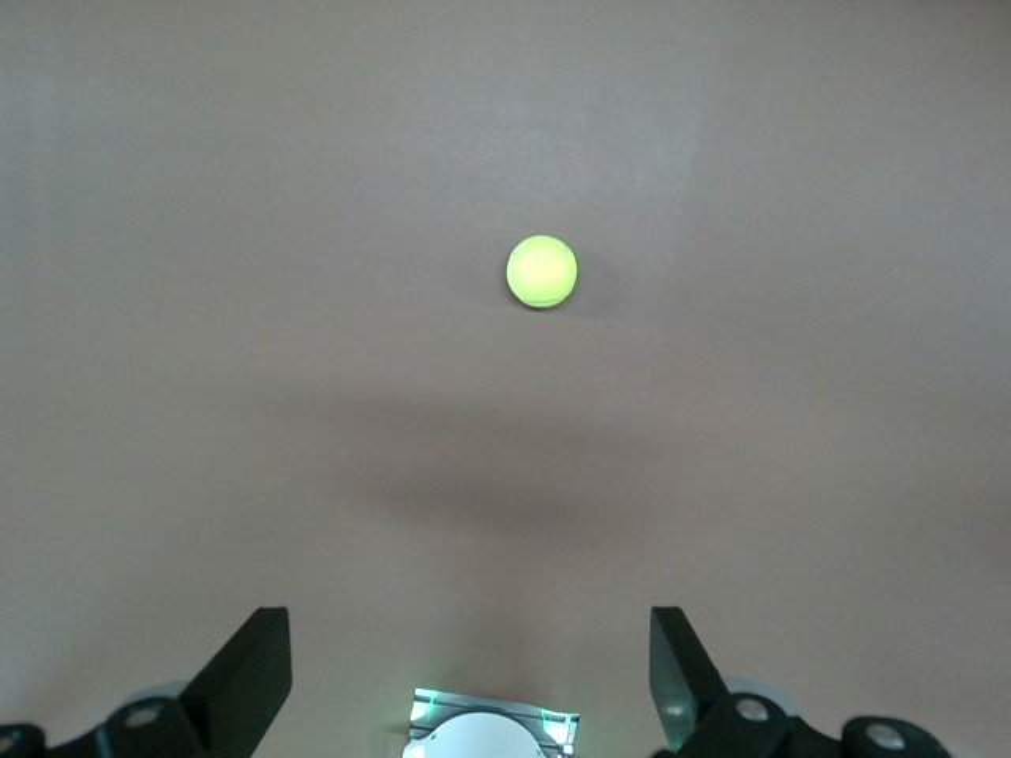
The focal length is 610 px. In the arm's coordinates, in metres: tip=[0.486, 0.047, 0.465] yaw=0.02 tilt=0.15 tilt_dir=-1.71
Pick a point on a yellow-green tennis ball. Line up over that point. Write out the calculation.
Yellow-green tennis ball: pixel (542, 269)
Where the gripper would land: (511, 338)
Gap right in the picture ~ 0.030 m
Gap up in the picture ~ 0.070 m
Picture right, in the arm's axes = (cos(yaw), sin(yaw)) = (cos(0.02), sin(0.02)) = (1.000, 0.020)
Picture up, in the arm's axes = (-sin(yaw), cos(yaw)) = (-0.020, 1.000)
Move = gap right * picture right + gap up * picture up = 0.030 * (1.000, 0.020) + 0.070 * (-0.020, 1.000) = (0.029, 0.071) m
New position = tip + move = (0.486, 0.047) + (0.029, 0.071) = (0.515, 0.118) m
Length of the move = sqrt(0.029**2 + 0.071**2) = 0.077 m
Already lined up (within 0.02 m)? 0.077 >= 0.02, so no
